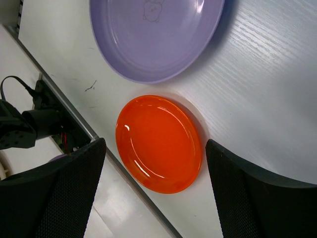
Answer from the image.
The approach-axis offset between the TCP and the orange plate located at (158, 143) is 8 cm.
In the gripper's forward direction, the gap from the tips to the lavender plate located at (154, 40) measures 17 cm.
